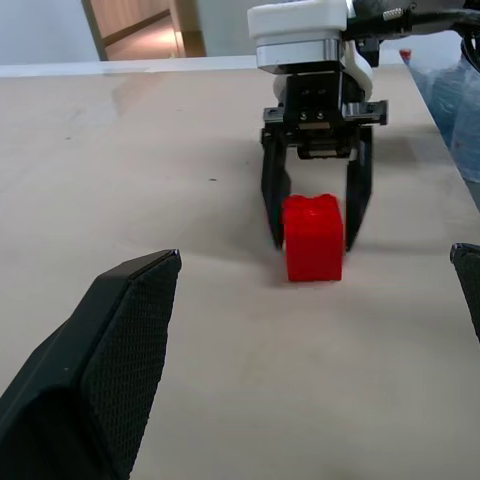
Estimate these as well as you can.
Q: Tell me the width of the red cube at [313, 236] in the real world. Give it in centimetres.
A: Just about 3.2 centimetres.
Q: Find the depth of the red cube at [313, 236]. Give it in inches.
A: That's 8.3 inches.
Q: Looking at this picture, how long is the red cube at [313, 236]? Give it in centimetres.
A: Maybe 4.9 centimetres.
